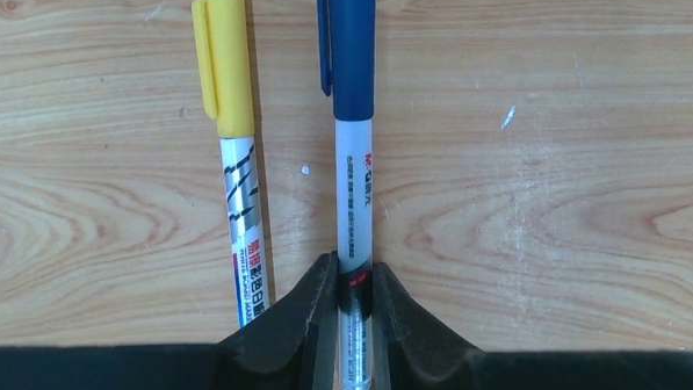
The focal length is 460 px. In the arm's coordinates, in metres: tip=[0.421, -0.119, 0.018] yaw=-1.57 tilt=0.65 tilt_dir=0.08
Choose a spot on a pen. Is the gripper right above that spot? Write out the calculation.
Pen: at (221, 31)
Going straight down, the gripper lands at: (353, 267)
Error right in the picture ≈ -0.037 m
Error up in the picture ≈ 0.071 m
Picture right, in the arm's axes = (cos(yaw), sin(yaw)) = (cos(-1.57), sin(-1.57)) = (0.001, -1.000)
Picture up, in the arm's axes = (-sin(yaw), cos(yaw)) = (1.000, 0.001)
Move = error right * picture right + error up * picture up = -0.037 * (0.001, -1.000) + 0.071 * (1.000, 0.001) = (0.071, 0.037) m
Goal = tip + move = (0.421, -0.119) + (0.071, 0.037) = (0.492, -0.082) m
Length of the move = sqrt(0.071^2 + 0.037^2) = 0.080 m
Lined up (within 0.02 m)? 0.080 >= 0.02, so no
